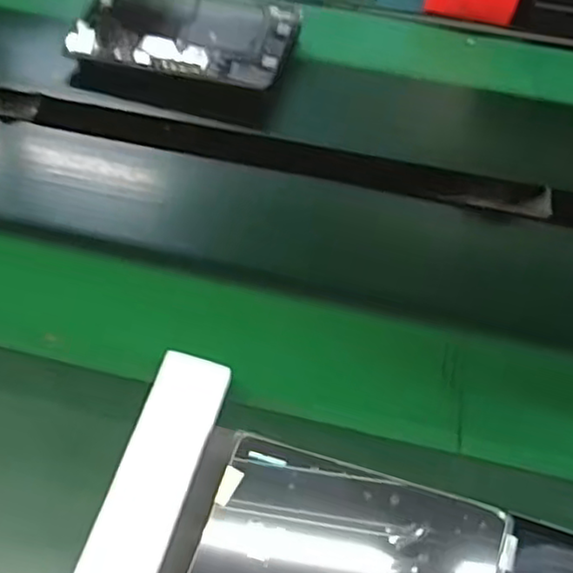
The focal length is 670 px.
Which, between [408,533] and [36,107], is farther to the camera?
[36,107]

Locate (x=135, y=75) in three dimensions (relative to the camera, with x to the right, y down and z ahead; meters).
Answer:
(-0.199, -0.263, 0.864)

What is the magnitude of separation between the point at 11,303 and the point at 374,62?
54.9 cm

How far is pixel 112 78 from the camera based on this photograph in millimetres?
864

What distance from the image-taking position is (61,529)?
442 mm

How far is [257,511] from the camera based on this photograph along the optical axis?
0.405m

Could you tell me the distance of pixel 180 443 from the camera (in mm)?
491

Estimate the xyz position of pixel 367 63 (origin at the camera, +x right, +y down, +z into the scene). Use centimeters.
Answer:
(9.4, -27.8, 90.3)

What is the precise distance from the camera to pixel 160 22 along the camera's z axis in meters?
0.894

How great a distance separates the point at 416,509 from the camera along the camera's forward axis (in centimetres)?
39.4

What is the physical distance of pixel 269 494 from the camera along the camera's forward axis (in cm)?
41.0

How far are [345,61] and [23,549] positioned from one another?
0.706 m

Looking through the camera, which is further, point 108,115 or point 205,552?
point 108,115

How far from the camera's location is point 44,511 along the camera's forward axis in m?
0.454

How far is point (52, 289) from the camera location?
2.184ft

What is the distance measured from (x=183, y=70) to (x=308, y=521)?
598mm

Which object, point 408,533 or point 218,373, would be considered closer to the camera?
point 408,533

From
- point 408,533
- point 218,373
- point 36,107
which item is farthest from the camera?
point 36,107

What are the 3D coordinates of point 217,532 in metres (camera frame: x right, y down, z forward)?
(-0.045, 0.154, 0.400)

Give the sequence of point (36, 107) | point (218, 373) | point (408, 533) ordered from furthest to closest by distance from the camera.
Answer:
1. point (36, 107)
2. point (218, 373)
3. point (408, 533)

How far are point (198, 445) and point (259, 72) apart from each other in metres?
0.500

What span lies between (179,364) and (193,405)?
3.8 cm

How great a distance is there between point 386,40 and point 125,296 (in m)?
0.495
